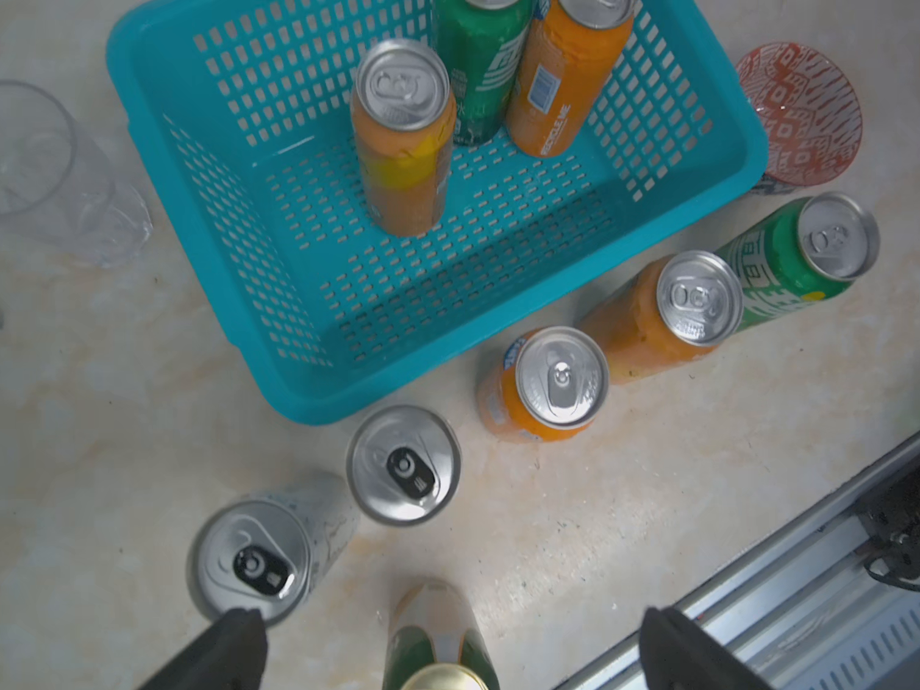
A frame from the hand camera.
Looking at this photo, which side of the green can at (806, 252) holds the orange can at (578, 36), left or right?
Answer: left
If this photo were flipped vertically, would the orange can at (578, 36) appear on the left or right side of the gripper?
Answer: right
If the gripper pushed the green can at (806, 252) sideways away from itself, which way would the green can at (806, 252) slide, right or left, from the camera's view?
Answer: right
